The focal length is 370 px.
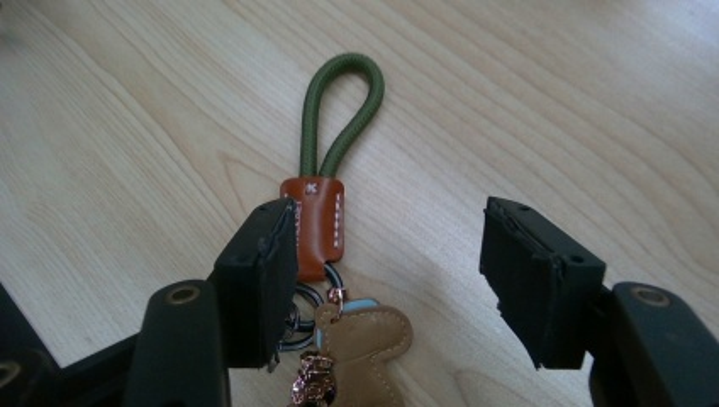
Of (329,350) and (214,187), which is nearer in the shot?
(329,350)

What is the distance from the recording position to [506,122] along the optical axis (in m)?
0.16

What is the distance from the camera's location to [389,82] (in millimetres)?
172

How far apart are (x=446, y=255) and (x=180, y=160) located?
12.3cm

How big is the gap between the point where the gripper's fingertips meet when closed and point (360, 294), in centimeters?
4.3

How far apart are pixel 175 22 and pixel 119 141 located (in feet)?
0.23

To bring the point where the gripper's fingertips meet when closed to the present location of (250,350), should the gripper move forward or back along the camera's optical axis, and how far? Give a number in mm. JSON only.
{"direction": "back", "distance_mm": 39}

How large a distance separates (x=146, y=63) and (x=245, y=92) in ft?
0.18

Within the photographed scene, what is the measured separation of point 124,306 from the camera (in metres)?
0.15

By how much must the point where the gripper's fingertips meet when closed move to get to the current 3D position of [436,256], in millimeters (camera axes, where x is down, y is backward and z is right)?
(15, -34, 22)

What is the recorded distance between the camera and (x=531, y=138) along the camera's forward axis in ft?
0.53

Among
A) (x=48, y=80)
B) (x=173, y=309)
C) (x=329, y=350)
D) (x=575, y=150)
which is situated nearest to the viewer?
(x=173, y=309)

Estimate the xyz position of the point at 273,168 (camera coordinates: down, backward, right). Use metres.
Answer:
(-0.015, -0.161, -0.037)

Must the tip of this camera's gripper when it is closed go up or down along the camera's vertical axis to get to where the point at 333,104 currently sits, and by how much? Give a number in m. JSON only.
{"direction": "up", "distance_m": 0.052}

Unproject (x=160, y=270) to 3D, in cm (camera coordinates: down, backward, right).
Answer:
(2.8, -15.0, -8.1)

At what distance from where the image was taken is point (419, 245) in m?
0.15

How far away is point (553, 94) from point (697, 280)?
0.09m

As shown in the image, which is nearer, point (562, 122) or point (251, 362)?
point (251, 362)

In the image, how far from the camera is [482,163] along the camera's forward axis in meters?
0.16

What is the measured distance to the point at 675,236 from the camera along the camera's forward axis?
145mm

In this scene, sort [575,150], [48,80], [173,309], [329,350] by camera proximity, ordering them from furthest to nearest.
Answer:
[48,80], [575,150], [329,350], [173,309]

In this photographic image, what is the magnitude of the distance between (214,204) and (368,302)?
7.9 centimetres

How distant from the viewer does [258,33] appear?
18.4cm

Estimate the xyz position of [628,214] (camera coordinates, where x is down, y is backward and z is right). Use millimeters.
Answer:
(5, -148, 109)

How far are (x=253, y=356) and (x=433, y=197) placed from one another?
0.10 metres

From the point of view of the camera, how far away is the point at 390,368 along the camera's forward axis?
0.442 ft
